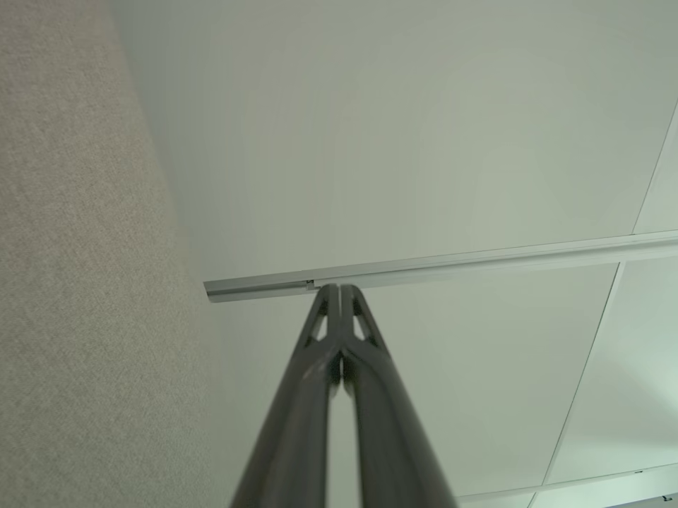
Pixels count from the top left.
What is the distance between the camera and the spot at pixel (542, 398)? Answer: 0.990 m
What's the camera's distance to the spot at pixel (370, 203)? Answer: 0.738 m
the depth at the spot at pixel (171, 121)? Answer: 0.629 m
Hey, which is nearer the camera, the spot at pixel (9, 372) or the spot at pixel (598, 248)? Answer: the spot at pixel (9, 372)
